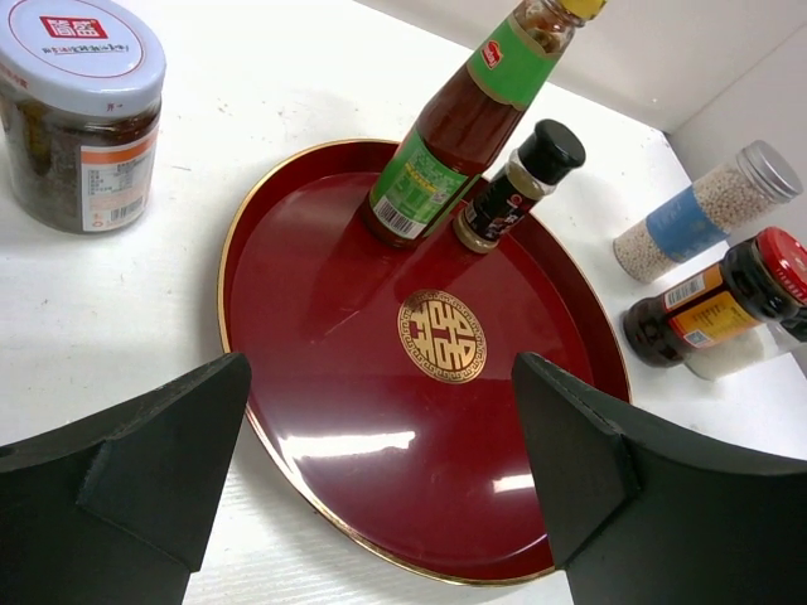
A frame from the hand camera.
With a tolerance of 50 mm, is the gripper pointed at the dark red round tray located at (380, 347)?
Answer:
no
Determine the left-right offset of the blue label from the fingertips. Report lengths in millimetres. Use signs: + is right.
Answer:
268
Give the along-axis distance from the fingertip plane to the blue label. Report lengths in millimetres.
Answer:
263
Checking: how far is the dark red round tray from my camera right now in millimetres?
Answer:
303
